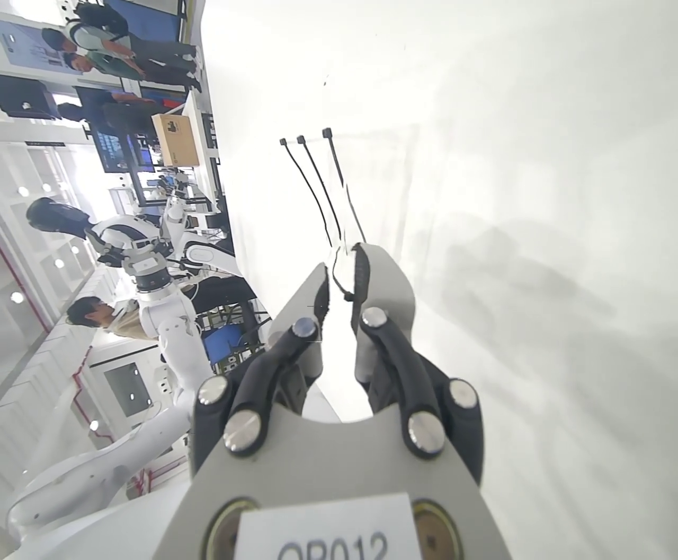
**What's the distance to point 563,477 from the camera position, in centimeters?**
Maybe 10.6 cm.

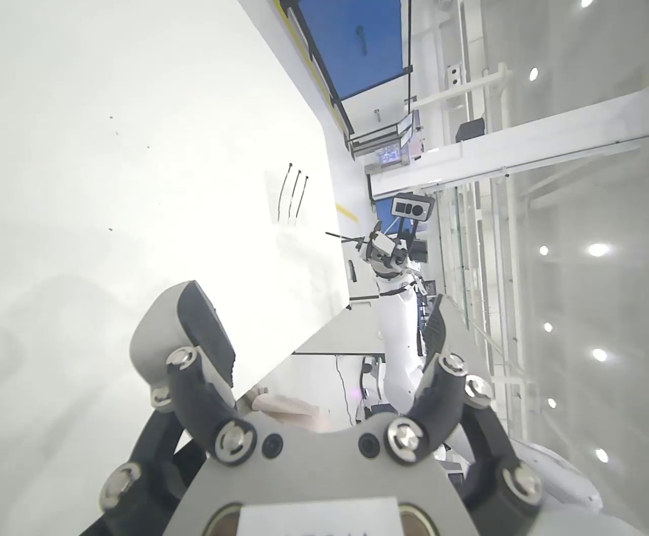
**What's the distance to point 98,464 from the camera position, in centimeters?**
Maybe 15.3 cm.

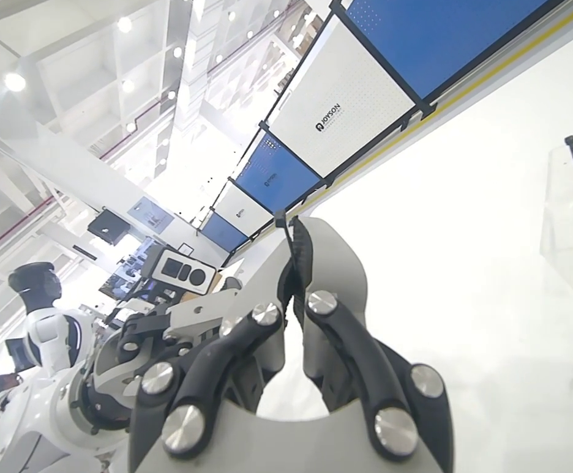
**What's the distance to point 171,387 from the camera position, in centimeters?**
Maybe 7.1 cm.

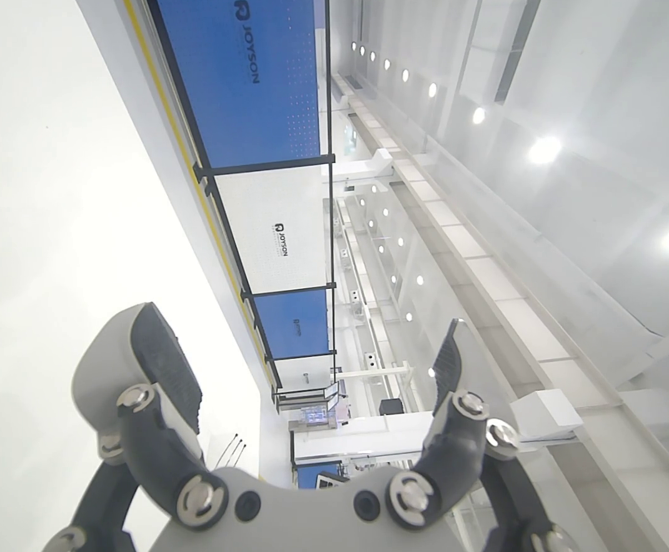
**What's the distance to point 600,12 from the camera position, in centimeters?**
Maybe 275.2 cm.

